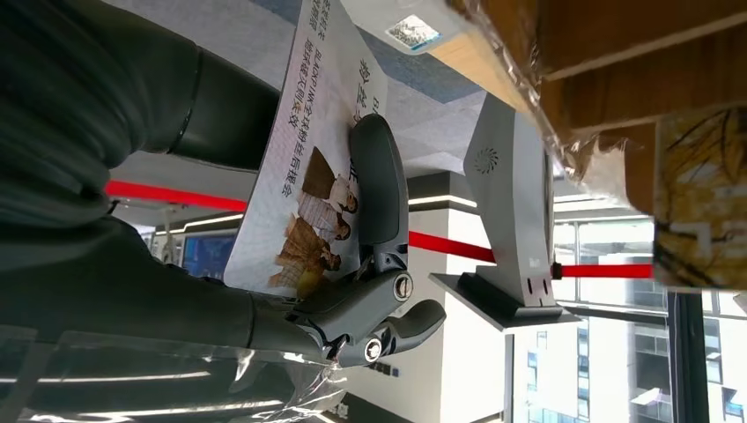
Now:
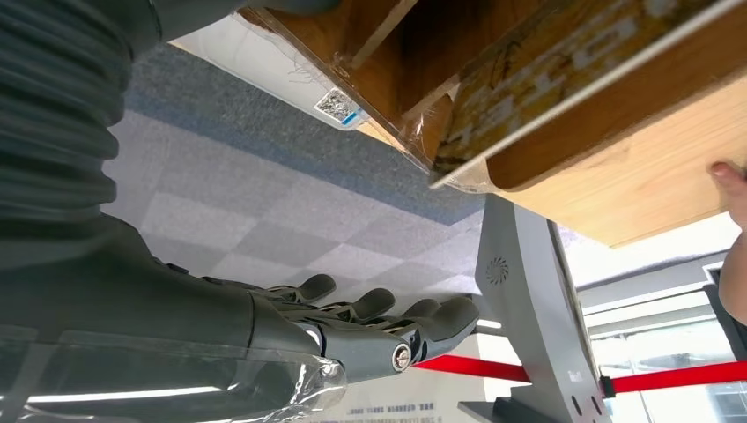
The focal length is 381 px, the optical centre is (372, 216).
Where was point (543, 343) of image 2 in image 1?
[514, 232]
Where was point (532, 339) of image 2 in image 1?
[505, 227]
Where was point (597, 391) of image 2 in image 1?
[548, 275]
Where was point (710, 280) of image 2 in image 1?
hidden
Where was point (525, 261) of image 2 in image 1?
[515, 155]
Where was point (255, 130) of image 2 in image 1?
out of view
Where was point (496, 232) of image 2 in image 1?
[493, 121]
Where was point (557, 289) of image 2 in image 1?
[537, 184]
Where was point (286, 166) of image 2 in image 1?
[279, 16]
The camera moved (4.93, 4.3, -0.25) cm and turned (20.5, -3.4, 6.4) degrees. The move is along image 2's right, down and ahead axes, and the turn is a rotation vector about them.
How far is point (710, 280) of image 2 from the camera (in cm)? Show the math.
Match in image 1: hidden, so can't triangulate
Depth ≈ 265.6 cm
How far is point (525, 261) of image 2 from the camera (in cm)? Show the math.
Match in image 1: (515, 155)
Lens distortion: small
Without the rotation = (515, 155) rotated by (-20.5, 3.4, -6.4) degrees = (541, 275)
Shift in x = 541 − 525 = 16 px
Pixels from centre = 541 − 372 = 169 px
Depth = (focal length × move right − pixels from centre × move ahead) / shift = (381 × 4.93 − 169 × (-0.25)) / 16 = (1878.33 − (-42.25)) / 16 = 1920.58 / 16 = 120.0 cm
